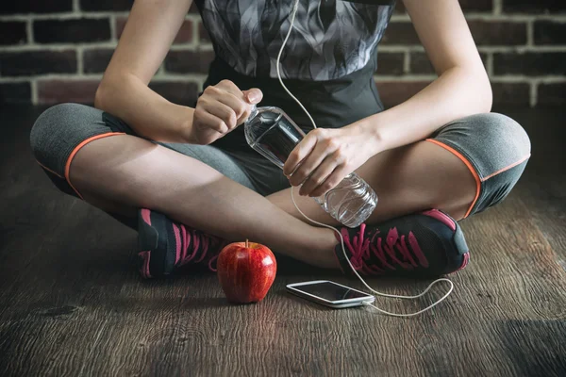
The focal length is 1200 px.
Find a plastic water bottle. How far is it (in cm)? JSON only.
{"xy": [279, 148], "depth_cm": 164.7}
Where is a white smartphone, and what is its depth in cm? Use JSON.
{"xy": [330, 293], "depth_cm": 159.9}
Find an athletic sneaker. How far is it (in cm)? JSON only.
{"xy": [406, 247], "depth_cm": 163.3}
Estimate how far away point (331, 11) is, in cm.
176.0
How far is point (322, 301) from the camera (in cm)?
157.6
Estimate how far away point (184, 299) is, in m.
1.601
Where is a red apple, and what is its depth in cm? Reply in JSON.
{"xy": [246, 271], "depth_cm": 153.9}
